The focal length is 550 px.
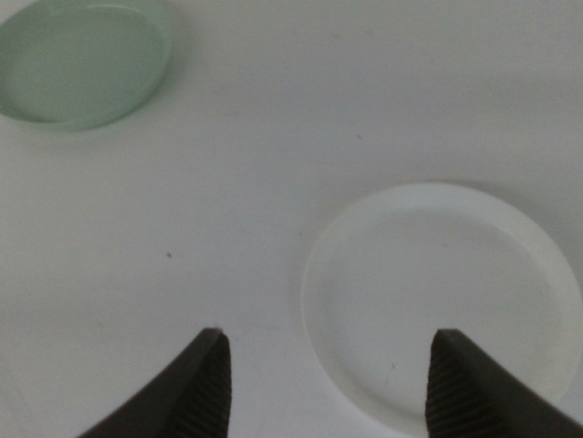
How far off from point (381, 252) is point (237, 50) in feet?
0.867

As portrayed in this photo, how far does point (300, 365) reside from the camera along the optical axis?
1.197 feet

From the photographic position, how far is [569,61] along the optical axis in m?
0.498

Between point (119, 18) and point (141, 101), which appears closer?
point (141, 101)

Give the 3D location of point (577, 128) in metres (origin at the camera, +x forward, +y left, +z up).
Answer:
(0.455, -0.236, 0.075)

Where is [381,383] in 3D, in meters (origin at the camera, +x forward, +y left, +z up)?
(0.353, -0.058, -0.106)

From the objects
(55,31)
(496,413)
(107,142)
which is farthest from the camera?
(55,31)

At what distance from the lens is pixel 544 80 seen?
0.488m

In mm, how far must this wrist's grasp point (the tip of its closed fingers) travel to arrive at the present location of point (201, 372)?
35

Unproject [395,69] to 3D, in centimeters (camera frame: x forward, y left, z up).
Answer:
(51.1, -9.6, 13.8)

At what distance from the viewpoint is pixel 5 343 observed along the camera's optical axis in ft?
1.275

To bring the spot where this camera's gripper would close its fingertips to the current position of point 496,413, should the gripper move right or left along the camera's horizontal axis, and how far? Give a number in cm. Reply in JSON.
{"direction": "right", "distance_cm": 2.3}

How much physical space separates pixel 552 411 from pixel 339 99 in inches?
17.14

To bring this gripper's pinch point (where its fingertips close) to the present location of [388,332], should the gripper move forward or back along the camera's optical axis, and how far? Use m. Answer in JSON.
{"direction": "forward", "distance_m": 0.253}

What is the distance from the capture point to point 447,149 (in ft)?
1.490

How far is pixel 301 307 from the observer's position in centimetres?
37.6

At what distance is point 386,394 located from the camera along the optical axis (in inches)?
13.76

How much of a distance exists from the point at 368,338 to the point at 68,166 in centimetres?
29.6

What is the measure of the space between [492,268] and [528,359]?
67 millimetres

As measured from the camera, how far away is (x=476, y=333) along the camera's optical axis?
0.366 meters

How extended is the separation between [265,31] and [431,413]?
502 mm

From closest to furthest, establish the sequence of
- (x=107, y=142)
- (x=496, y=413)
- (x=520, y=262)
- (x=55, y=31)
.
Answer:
(x=496, y=413), (x=520, y=262), (x=107, y=142), (x=55, y=31)

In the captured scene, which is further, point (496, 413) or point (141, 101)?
point (141, 101)

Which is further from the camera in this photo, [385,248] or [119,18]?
[119,18]

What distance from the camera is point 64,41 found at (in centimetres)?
56.9

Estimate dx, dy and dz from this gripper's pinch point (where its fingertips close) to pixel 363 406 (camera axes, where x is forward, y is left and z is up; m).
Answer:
(0.221, -0.037, -0.084)

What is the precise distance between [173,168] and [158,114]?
2.64 inches
